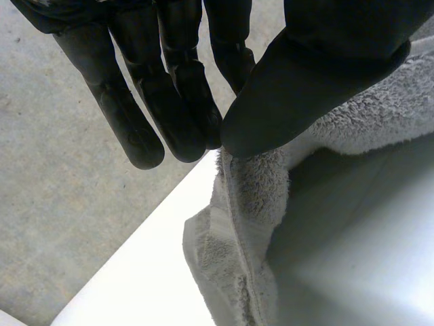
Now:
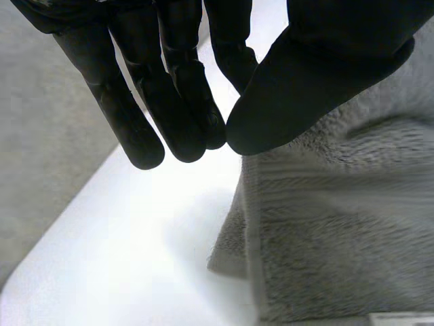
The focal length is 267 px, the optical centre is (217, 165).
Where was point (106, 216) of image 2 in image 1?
[141, 264]
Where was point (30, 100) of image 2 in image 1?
[96, 157]
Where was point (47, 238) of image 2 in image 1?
[92, 282]
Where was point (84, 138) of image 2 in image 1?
[135, 191]
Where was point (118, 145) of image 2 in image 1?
[165, 198]
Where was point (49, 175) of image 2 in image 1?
[102, 223]
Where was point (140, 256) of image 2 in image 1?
[161, 306]
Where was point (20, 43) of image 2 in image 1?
[96, 112]
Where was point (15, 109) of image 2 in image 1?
[83, 164]
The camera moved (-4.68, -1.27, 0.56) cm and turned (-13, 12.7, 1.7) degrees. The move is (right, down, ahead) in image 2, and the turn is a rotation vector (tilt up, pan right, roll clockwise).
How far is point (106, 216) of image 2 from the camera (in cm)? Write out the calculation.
In image 1: (141, 264)
Lens distortion: small
Corrected for the turn = (141, 264) rotated by (13, -12.7, -1.7) degrees = (81, 208)
Disparity in x = 81 - 106 = -25 px
Pixels from centre = 81 - 217 = -136 px
Depth = (focal length * move right - pixels from centre * move ahead) / disparity = (267 * (-4.68) - (-136) * 0.56) / (-25) = (-1249.56 - (-76.16)) / (-25) = -1173.4 / (-25) = 46.9 cm
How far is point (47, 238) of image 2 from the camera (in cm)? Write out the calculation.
In image 1: (92, 282)
Lens distortion: small
Corrected for the turn = (92, 282) rotated by (13, -12.7, -1.7) degrees = (27, 230)
Disparity in x = 27 - 47 = -20 px
Pixels from centre = 27 - 217 = -190 px
Depth = (focal length * move right - pixels from centre * move ahead) / disparity = (267 * (-4.68) - (-190) * 0.56) / (-20) = (-1249.56 - (-106.4)) / (-20) = -1143.16 / (-20) = 57.2 cm
